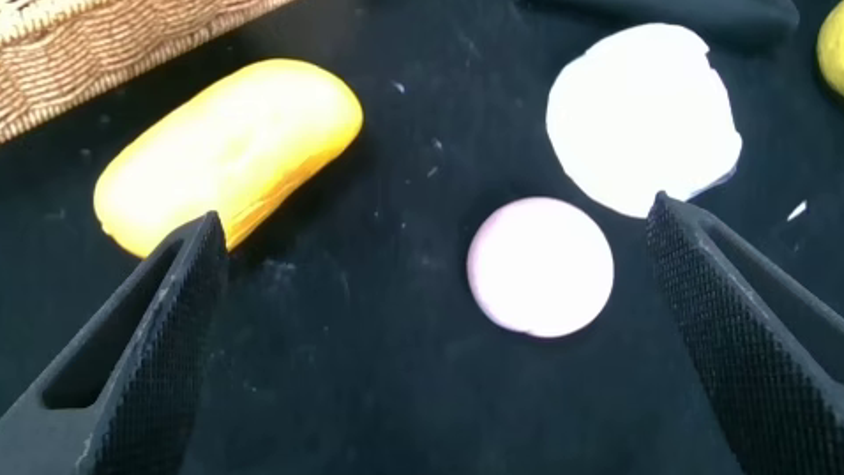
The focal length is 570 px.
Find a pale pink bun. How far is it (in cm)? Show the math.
Location: (541, 265)
Endpoints: (467, 268), (613, 268)
Apparent size = 613 - 467 = 146 px
Physical size ~ 7.0 cm
Distance from the camera = focal length * physical size / apparent size = 570 * 7.0 / 146 = 27.3 cm
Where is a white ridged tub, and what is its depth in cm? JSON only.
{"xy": [645, 117], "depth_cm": 30.3}
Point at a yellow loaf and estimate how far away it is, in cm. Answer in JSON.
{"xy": [228, 152], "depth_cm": 22.5}
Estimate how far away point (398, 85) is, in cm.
30.6
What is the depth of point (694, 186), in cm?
30.4
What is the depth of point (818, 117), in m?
0.382
